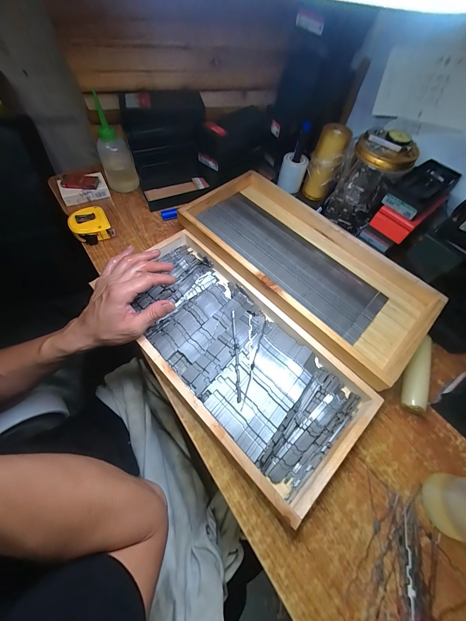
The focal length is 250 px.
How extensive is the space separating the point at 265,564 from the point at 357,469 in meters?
0.15

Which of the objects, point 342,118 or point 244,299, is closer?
point 244,299

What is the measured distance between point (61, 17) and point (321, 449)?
0.72 m

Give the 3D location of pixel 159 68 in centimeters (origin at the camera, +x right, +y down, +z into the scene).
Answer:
(-14.1, -46.5, 47.6)

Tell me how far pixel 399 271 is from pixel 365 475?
1.054 ft

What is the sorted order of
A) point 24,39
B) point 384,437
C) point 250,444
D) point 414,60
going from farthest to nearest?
point 24,39 → point 414,60 → point 384,437 → point 250,444

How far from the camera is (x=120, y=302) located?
32.6cm

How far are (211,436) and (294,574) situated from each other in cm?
16.6

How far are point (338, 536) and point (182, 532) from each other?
10.21 inches

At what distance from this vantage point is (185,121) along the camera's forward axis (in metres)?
0.47

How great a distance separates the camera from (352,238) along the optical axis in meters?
0.45

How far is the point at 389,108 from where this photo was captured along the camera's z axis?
457mm

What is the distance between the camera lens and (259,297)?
0.42m

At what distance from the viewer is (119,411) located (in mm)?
520

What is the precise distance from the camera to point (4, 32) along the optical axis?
0.52 m

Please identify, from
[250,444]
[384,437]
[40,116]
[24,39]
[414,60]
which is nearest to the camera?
[250,444]

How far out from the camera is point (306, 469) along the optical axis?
1.029ft

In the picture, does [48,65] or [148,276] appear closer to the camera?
[148,276]

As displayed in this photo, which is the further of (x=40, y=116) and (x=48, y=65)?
(x=40, y=116)

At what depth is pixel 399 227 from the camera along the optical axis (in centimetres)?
39.7

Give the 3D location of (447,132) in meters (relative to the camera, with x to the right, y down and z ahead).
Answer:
(0.368, -0.306, 0.426)

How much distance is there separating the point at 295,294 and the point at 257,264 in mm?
83

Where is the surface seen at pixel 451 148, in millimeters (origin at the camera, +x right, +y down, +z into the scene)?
(379, -281, 429)
